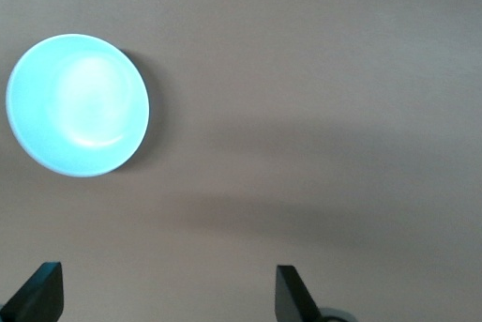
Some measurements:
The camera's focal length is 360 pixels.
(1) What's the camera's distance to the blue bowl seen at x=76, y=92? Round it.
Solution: 34 cm from the camera.
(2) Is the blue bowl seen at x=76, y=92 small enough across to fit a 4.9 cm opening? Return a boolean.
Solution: false
